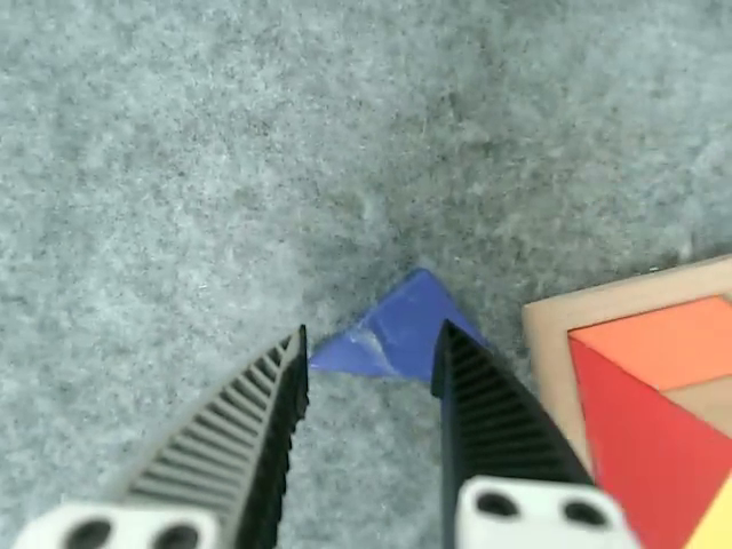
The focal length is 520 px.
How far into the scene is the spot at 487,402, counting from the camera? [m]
0.100 m
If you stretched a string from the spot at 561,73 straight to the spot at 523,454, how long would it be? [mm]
117 mm
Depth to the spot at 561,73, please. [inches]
6.1 in
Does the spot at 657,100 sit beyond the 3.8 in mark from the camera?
yes
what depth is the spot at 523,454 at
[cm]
8.7 cm
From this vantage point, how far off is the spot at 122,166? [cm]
15.5 cm
